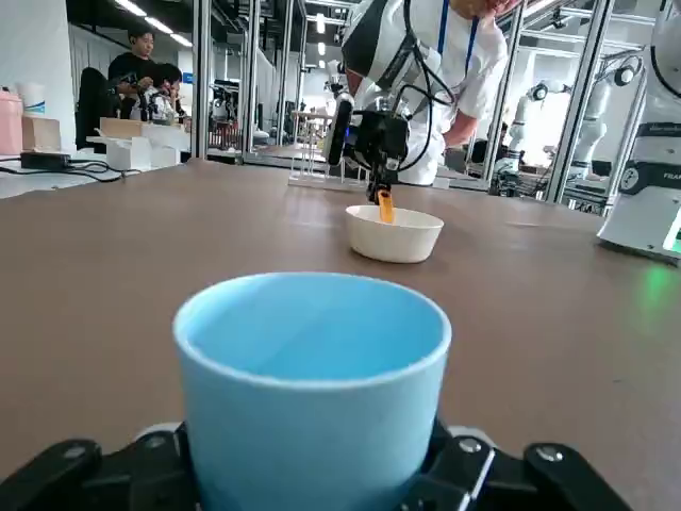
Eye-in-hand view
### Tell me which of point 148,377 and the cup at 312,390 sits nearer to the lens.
the cup at 312,390

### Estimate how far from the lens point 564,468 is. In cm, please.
around 9.1 cm

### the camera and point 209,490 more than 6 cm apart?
yes

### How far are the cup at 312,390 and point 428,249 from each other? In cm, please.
around 41.9 cm

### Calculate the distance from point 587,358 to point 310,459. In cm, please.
around 28.8 cm

